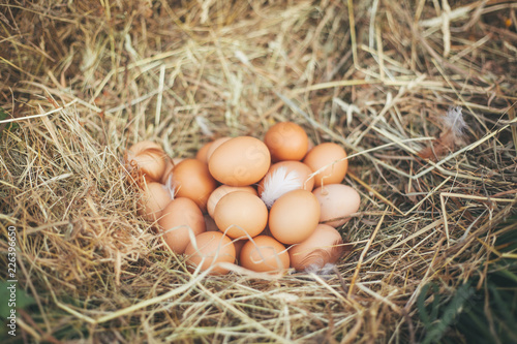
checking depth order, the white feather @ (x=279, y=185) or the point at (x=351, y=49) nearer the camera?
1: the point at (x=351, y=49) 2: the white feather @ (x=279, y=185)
2
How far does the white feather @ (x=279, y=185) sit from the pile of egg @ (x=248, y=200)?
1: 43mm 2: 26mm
1
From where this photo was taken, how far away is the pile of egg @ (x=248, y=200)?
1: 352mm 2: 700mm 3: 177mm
1
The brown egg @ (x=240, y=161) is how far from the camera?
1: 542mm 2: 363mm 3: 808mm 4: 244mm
2
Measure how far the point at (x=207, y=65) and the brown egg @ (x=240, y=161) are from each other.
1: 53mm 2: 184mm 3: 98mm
2
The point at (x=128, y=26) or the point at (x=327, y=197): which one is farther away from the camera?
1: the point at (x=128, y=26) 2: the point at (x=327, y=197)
1
